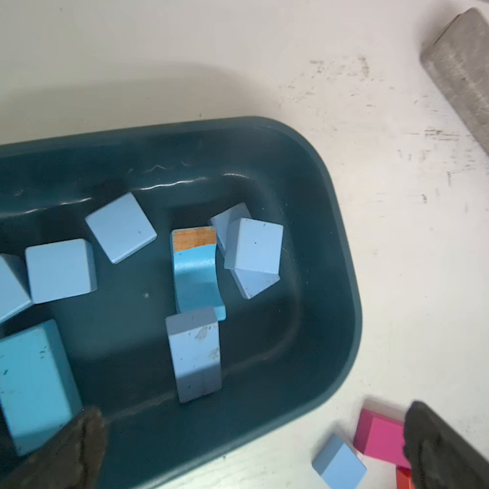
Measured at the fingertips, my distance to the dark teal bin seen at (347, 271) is 12.9 centimetres.
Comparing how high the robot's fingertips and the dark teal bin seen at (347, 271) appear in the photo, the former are lower.
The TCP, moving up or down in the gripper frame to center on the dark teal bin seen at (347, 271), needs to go 2.5 centimetres down.
